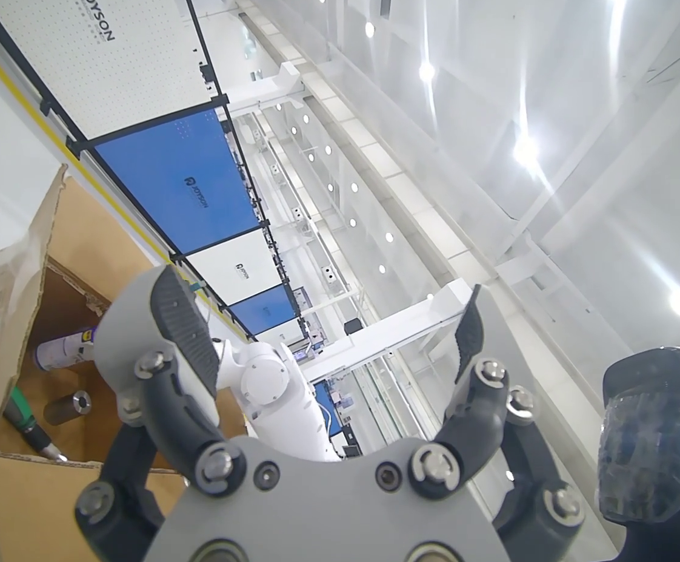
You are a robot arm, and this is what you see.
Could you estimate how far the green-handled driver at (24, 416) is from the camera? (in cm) 34.5 cm
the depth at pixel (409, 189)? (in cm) 693.0 cm
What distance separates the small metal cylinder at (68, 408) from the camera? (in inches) 15.8 in
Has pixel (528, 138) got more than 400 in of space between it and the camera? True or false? false
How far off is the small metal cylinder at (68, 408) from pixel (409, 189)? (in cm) 725.1 cm
